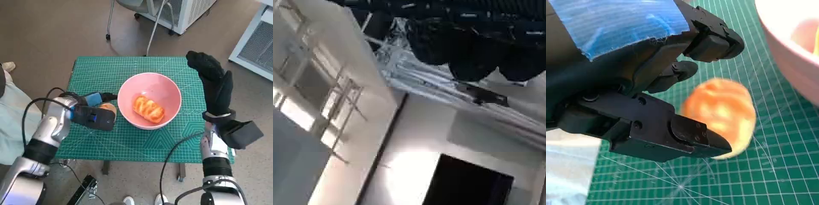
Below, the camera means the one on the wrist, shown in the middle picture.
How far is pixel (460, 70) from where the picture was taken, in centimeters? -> 13.5 cm.
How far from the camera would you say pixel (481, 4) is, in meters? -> 0.086 m.
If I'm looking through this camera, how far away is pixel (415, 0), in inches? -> 3.7 in.
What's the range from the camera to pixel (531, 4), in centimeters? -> 8.1 cm.
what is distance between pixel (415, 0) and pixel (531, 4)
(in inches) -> 1.1 in.
